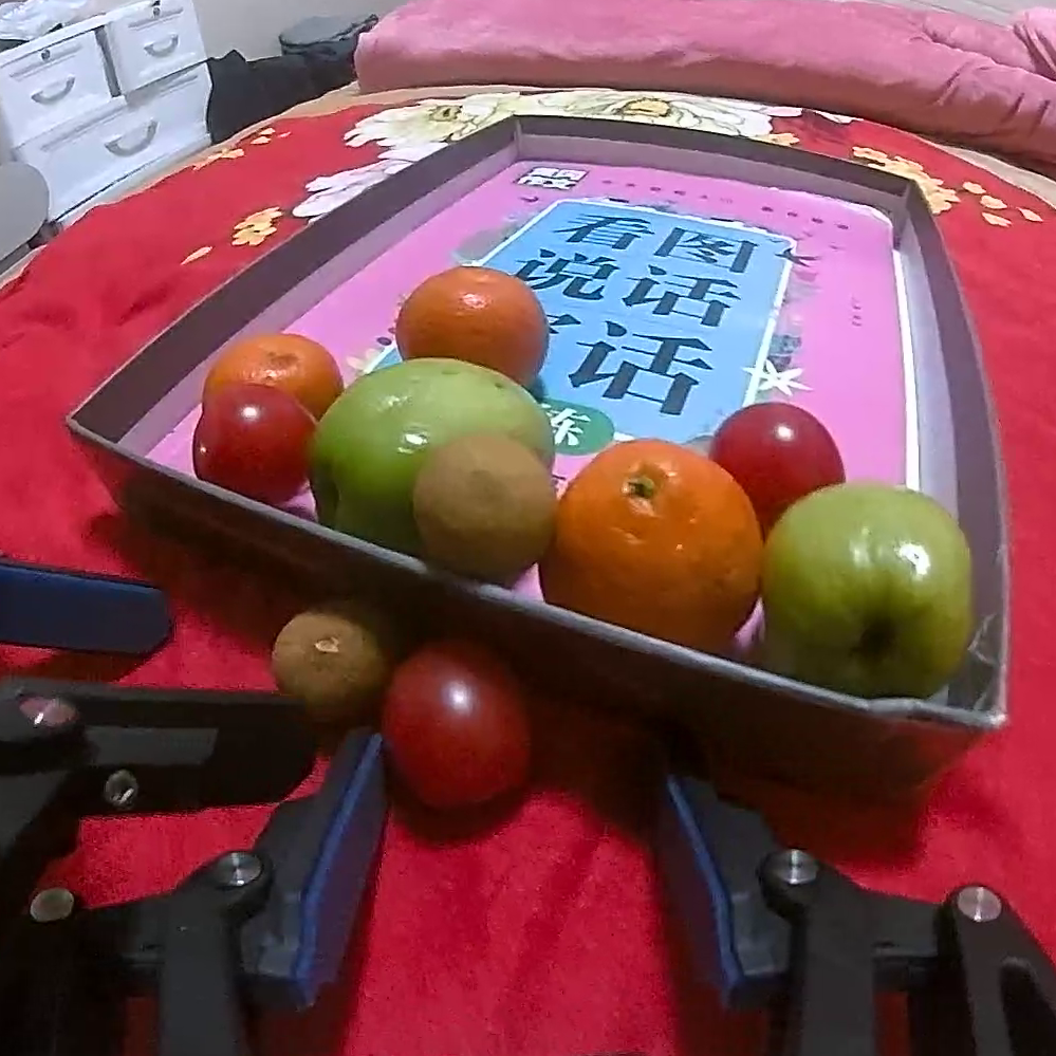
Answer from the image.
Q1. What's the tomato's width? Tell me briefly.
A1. 0.026 m or so.

